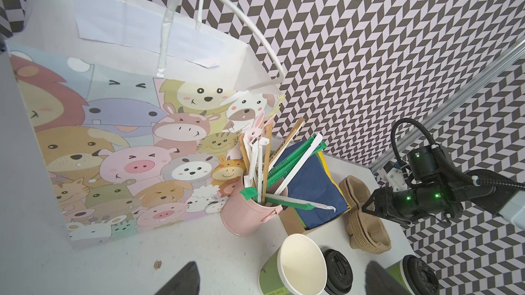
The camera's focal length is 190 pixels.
[request] How far would the fingers have to move in a straight line to touch the green paper cup seen at [293, 273]?
[A] 54.1 centimetres
[B] 27.1 centimetres
[C] 107.7 centimetres
[D] 13.6 centimetres
[reply] B
[request] Does the hand have to go higher or lower in its camera image to point at the gift bag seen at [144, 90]?
[A] down
[B] up
[reply] B
[request] How far do the fingertips need to slide left or right to match up with the gift bag?
[A] left by 9.8 centimetres
[B] right by 9.8 centimetres
[reply] A
[request] How far does the arm still need to advance before the fingertips are even with the gift bag?
[A] 9.0 centimetres
[B] 24.2 centimetres
[C] 14.7 centimetres
[reply] A
